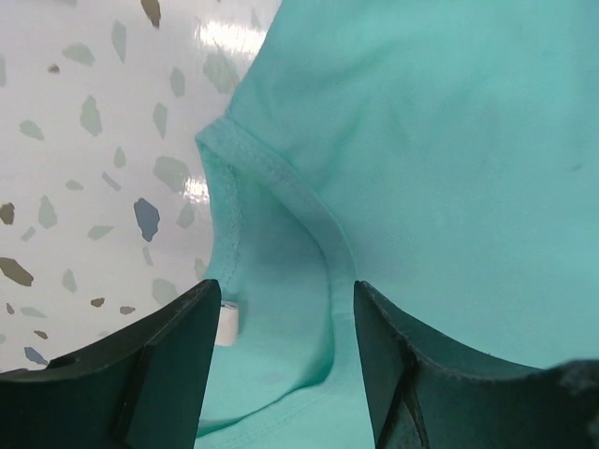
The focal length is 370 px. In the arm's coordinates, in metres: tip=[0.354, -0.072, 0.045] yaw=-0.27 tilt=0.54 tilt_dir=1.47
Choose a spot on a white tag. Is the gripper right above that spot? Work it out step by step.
White tag: pixel (227, 331)
Where the gripper would land: (294, 257)
Gap right in the image ≈ -0.036 m
Gap up in the image ≈ -0.044 m
Image right, in the arm's axes = (cos(yaw), sin(yaw)) = (cos(-0.27), sin(-0.27)) = (0.964, -0.267)
Image up, in the arm's axes = (-sin(yaw), cos(yaw)) = (0.267, 0.964)
Move = gap right × image right + gap up × image up = -0.036 × (0.964, -0.267) + (-0.044) × (0.267, 0.964) = (-0.046, -0.033) m
Target = tip + move = (0.354, -0.072) + (-0.046, -0.033) = (0.308, -0.105) m
Distance to move = √((-0.046)² + (-0.033)²) = 0.057 m
Lined up (within 0.02 m)? 0.057 ≥ 0.02, so no
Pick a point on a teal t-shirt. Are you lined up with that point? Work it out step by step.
Teal t-shirt: pixel (404, 145)
Where the gripper would land: (294, 257)
Gap right in the image ≈ 0.048 m
Gap up in the image ≈ 0.055 m
Image right, in the arm's axes = (cos(yaw), sin(yaw)) = (cos(-0.27), sin(-0.27)) = (0.964, -0.267)
Image up, in the arm's axes = (-sin(yaw), cos(yaw)) = (0.267, 0.964)
Move = gap right × image right + gap up × image up = 0.048 × (0.964, -0.267) + 0.055 × (0.267, 0.964) = (0.061, 0.040) m
Target = tip + move = (0.354, -0.072) + (0.061, 0.040) = (0.415, -0.032) m
Distance to move = √(0.061² + 0.040²) = 0.073 m
Lined up (within 0.02 m)? 0.073 ≥ 0.02, so no
